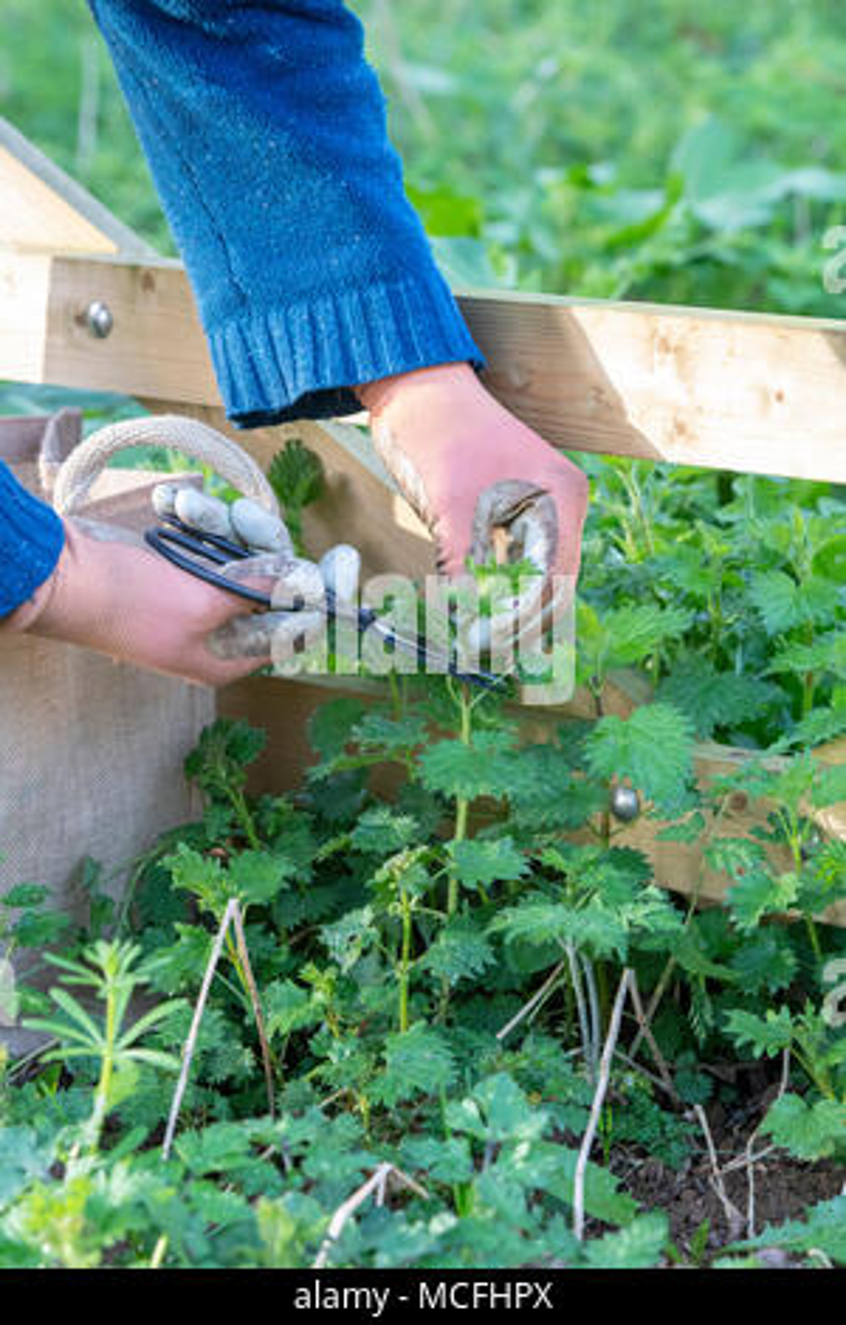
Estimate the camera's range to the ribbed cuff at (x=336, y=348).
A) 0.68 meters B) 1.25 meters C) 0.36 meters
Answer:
B
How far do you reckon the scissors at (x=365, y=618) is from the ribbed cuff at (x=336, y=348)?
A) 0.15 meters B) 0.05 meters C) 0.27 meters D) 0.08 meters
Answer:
A
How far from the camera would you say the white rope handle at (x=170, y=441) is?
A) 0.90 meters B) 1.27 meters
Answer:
B
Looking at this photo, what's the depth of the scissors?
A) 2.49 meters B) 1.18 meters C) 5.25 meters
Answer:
B
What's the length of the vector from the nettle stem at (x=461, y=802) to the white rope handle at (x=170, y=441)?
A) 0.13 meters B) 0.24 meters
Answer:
B
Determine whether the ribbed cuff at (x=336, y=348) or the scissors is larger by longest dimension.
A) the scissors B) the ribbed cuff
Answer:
A
